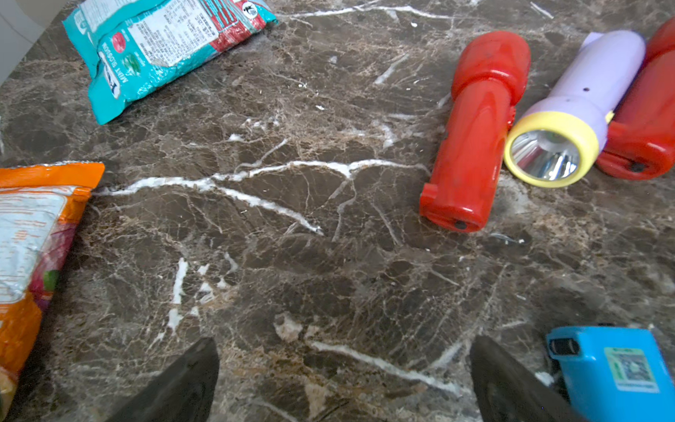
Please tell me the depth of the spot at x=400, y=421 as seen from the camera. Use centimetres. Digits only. 13.1
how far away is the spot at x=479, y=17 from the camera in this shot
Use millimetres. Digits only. 232
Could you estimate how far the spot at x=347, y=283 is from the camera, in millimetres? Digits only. 156
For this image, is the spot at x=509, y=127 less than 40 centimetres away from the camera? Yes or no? yes
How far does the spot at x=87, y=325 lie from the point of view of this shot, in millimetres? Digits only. 157
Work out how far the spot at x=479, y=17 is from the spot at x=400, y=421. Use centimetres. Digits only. 30.2
